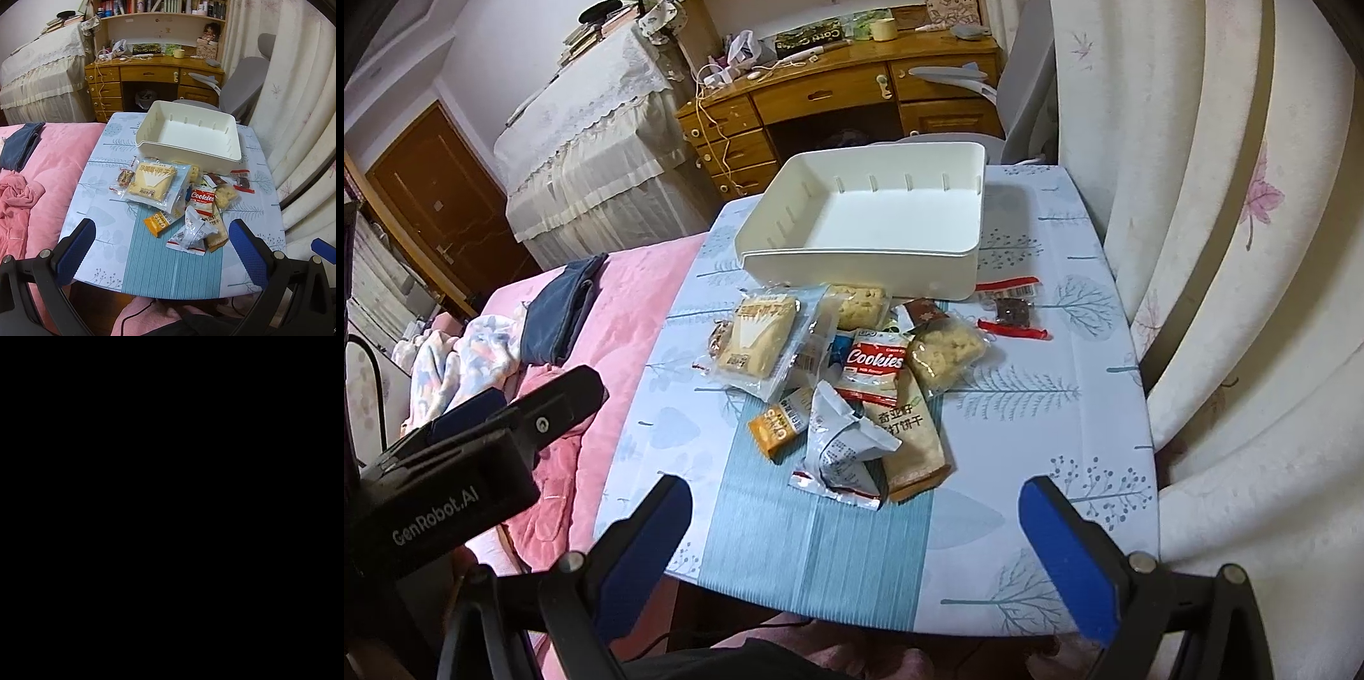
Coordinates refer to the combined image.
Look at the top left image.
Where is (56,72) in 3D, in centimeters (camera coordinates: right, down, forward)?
(-101.2, -90.4, 99.7)

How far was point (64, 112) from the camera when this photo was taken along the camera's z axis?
1329 millimetres

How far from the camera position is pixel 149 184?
14.77 inches

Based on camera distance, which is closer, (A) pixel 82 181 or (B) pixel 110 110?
(A) pixel 82 181

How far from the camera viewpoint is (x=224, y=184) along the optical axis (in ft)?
1.44

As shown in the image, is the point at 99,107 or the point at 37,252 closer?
the point at 37,252

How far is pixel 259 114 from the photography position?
61.0 centimetres

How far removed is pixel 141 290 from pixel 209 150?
489 millimetres

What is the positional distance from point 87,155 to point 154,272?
0.61 meters

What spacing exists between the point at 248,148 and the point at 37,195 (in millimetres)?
926

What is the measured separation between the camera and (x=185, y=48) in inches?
51.20

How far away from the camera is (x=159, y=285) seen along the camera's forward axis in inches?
11.42

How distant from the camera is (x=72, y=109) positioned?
131.0 cm

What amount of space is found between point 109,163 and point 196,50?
152.0cm

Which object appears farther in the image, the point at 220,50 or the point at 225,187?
the point at 220,50

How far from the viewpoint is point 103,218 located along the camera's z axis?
382mm

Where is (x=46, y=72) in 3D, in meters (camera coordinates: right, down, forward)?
(-1.158, -0.958, 0.992)
